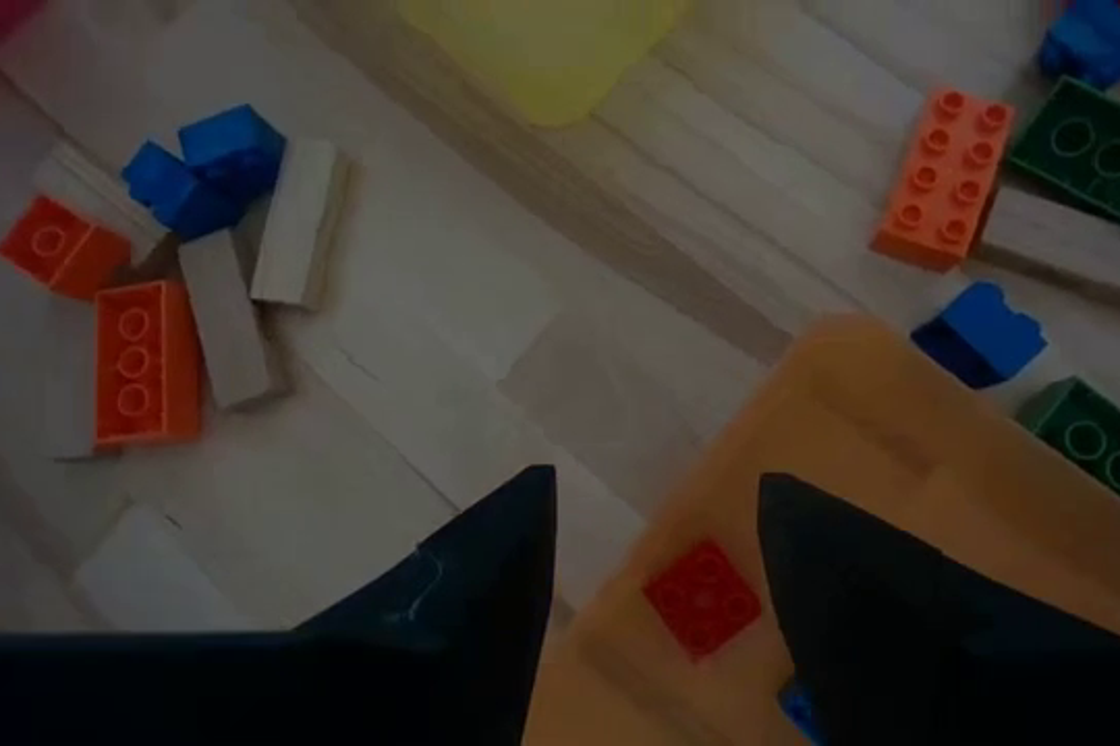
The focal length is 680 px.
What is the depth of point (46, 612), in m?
0.283
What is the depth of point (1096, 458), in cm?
23.9
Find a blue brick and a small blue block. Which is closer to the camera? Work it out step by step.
Blue brick: pixel (177, 197), depth ≈ 27.3 cm
Small blue block: pixel (980, 340), depth ≈ 23.4 cm
Depths: 23.4 < 27.3
Closer: small blue block
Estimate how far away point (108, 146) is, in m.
0.317
